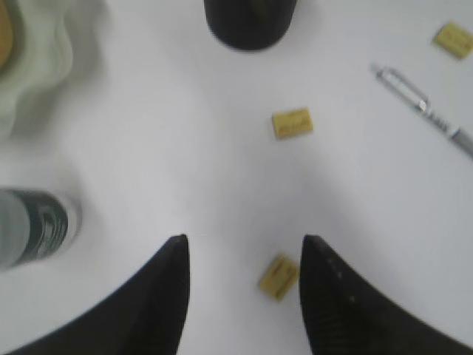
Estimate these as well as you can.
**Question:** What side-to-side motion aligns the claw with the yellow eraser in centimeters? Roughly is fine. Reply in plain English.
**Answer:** Best guess: 3 centimetres right.

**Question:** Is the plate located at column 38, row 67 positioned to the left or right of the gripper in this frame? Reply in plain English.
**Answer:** The plate? left.

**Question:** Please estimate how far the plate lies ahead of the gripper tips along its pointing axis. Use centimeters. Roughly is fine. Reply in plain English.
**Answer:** 21 centimetres in the pointing direction.

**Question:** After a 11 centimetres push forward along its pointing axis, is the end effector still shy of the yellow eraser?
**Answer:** Yep

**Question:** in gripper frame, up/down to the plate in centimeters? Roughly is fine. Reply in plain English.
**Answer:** Target offset 4 centimetres up.

